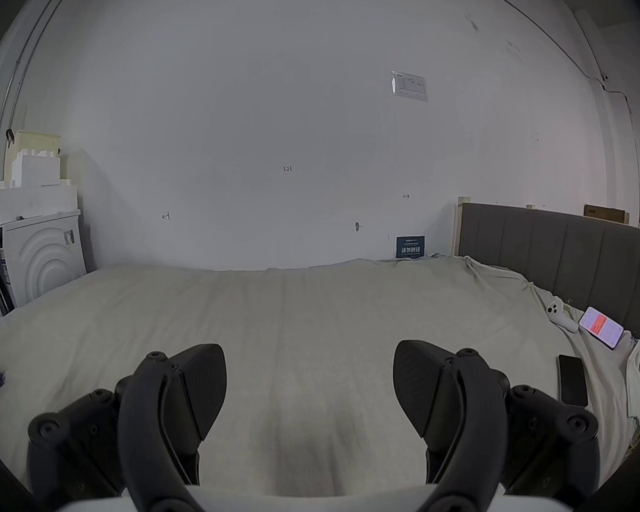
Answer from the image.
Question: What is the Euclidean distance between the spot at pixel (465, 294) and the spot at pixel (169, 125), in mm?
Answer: 1475

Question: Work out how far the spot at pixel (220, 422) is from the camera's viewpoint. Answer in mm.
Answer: 266

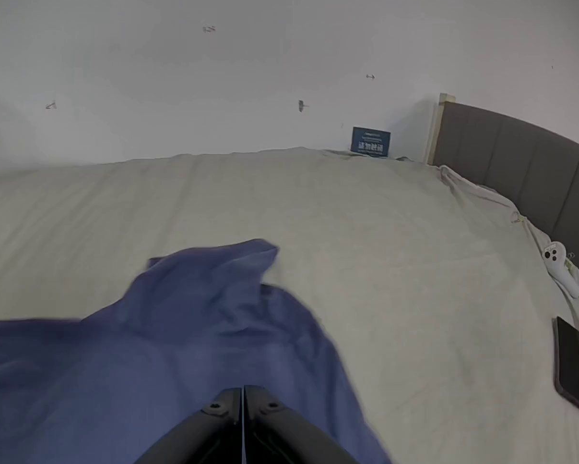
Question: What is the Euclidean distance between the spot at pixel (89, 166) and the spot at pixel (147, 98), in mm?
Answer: 321

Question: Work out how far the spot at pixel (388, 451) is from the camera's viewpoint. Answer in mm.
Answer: 156

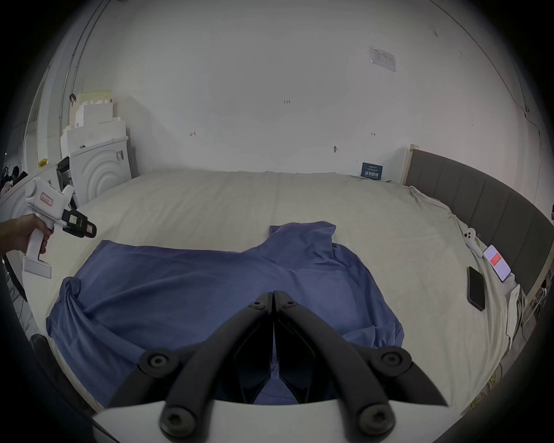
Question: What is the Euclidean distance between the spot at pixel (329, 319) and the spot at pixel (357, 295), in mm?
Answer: 67

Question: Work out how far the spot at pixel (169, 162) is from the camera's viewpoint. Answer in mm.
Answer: 1033

